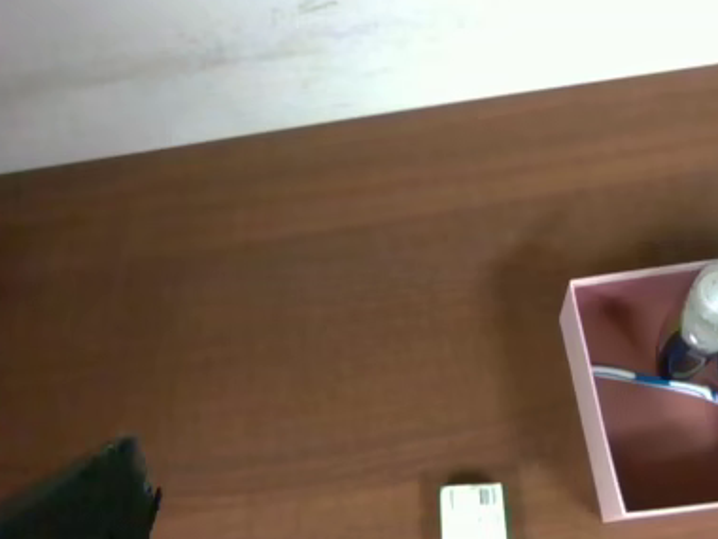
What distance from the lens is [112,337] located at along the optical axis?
692 millimetres

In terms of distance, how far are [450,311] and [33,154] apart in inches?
21.57

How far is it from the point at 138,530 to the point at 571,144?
66.8cm

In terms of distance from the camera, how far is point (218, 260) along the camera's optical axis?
27.87 inches

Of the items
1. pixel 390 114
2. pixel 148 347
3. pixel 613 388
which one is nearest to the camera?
pixel 613 388

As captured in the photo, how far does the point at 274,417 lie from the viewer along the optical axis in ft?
2.02

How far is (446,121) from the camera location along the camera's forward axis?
72.7 centimetres

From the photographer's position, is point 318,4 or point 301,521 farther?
point 318,4

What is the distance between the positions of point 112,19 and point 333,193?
0.28 m

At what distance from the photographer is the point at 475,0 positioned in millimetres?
605

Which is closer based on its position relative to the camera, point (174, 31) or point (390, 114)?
point (174, 31)

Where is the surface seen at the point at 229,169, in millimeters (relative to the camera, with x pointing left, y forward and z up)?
(151, 761, 120)

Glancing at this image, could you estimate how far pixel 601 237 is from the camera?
2.038 feet

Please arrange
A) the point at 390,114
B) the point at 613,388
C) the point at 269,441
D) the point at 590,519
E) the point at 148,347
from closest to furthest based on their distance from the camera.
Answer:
the point at 590,519 → the point at 613,388 → the point at 269,441 → the point at 148,347 → the point at 390,114

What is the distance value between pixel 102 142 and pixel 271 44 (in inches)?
10.45

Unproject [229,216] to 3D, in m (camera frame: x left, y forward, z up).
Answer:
(0.144, 0.730, 0.061)

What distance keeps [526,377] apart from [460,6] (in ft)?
1.24

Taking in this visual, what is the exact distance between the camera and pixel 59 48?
65.4 cm

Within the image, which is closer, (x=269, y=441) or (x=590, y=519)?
(x=590, y=519)

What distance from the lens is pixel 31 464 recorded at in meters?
0.65

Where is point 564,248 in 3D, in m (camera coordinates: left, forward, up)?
(-0.217, 0.625, 0.022)

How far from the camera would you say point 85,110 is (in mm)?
735

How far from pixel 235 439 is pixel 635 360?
0.39 m
